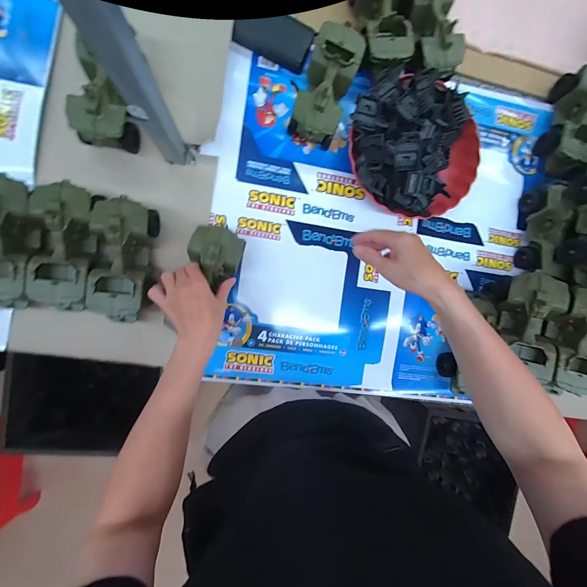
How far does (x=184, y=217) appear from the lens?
0.52m

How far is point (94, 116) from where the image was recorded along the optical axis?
1.335ft

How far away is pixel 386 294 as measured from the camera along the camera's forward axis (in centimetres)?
54.5

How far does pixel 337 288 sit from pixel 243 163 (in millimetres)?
282

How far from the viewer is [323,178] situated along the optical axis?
524 mm

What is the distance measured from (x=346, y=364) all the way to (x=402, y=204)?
0.31 metres

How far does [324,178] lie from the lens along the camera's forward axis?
52.4cm

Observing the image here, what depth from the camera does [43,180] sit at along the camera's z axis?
0.45m

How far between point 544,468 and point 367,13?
2.286ft

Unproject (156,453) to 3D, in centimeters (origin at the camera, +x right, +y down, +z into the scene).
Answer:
(-14.4, 16.8, 29.8)

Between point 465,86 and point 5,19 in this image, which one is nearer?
point 5,19

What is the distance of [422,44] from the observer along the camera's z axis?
18.49 inches

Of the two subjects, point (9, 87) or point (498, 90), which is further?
point (498, 90)

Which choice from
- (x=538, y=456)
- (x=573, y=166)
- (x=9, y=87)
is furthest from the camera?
(x=573, y=166)

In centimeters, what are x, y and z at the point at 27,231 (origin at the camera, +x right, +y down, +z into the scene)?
(-40.9, -9.6, 43.5)

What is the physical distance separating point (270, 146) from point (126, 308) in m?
0.36

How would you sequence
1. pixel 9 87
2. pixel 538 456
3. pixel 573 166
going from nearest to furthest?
pixel 538 456, pixel 9 87, pixel 573 166

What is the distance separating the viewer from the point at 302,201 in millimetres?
518

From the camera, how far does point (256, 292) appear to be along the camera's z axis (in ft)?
1.70

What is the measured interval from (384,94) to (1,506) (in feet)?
5.29

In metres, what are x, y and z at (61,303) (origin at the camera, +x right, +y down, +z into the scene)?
(-0.341, 0.014, 0.417)

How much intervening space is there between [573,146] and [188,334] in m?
0.74
